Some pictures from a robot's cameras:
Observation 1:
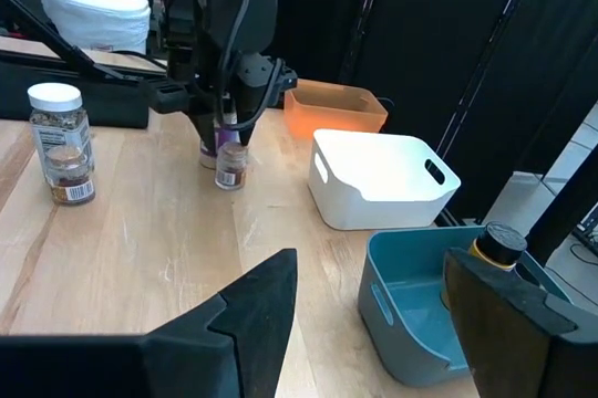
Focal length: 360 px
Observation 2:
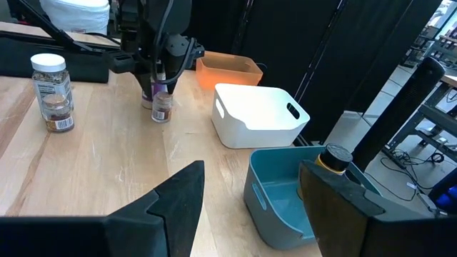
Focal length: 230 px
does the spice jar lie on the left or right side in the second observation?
left

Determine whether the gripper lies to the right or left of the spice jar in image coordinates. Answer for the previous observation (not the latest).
right

